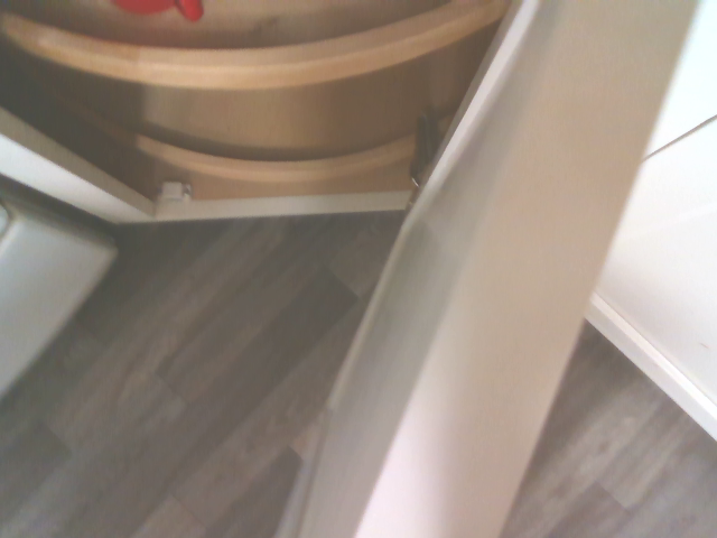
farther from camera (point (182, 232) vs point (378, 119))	Point (182, 232).
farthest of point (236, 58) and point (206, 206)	Point (206, 206).
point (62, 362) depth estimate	89.3 centimetres.
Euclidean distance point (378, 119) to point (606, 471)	54.2 centimetres.
